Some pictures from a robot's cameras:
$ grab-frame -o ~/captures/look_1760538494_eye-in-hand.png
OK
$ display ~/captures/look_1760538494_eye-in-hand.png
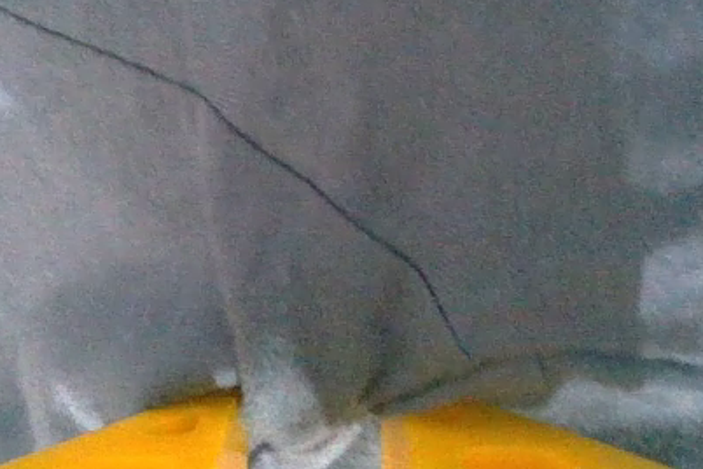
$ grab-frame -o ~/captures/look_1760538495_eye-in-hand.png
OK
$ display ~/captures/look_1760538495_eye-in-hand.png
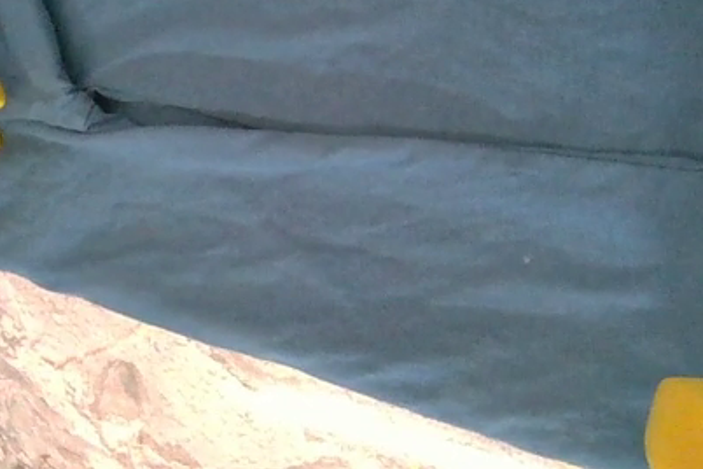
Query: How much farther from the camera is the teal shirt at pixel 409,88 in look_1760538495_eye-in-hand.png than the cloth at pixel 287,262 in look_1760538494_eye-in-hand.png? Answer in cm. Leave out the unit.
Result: 16.6
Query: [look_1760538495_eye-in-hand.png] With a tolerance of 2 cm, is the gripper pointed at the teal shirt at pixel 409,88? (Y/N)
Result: N
